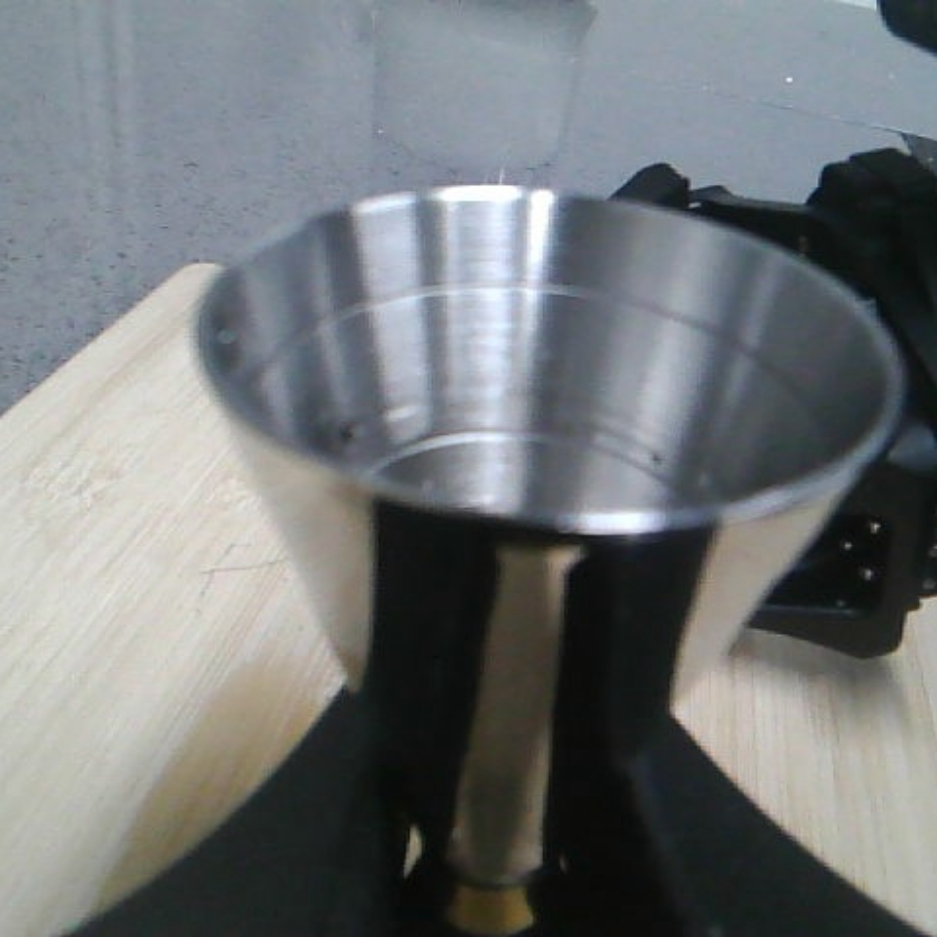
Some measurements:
Q: Report the horizontal and vertical correction that brings the gripper in line with the jigger.
A: 0.5 cm right, then 4.2 cm up
